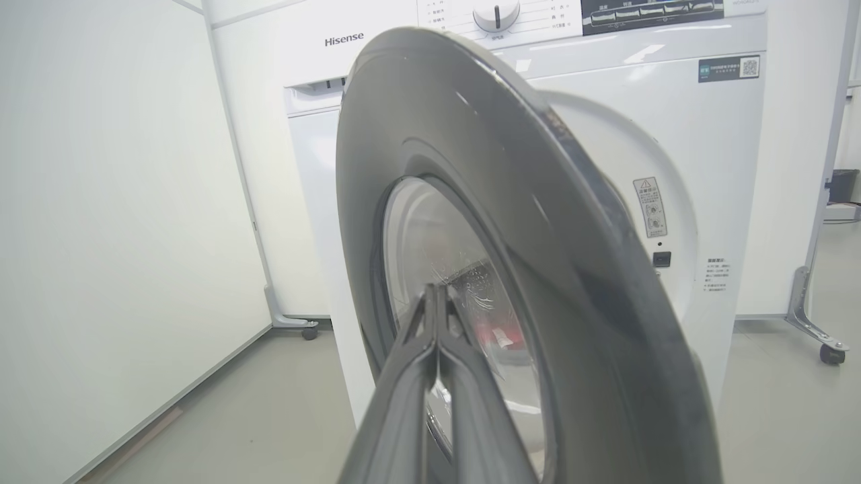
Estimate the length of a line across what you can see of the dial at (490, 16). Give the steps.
Real size: about 4.9 cm
Edge pixels: (473, 16), (517, 16)
Apparent size = 517 - 473 = 44 px
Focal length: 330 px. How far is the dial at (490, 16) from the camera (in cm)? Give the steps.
Depth = focal length * real size / apparent size = 330 * 4.9 / 44 = 36.8 cm
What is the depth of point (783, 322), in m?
1.024
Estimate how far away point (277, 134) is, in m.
1.026
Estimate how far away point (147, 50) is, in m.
0.785
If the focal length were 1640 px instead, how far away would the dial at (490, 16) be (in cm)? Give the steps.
Depth = focal length * real size / apparent size = 1640 * 4.9 / 44 = 182.6 cm
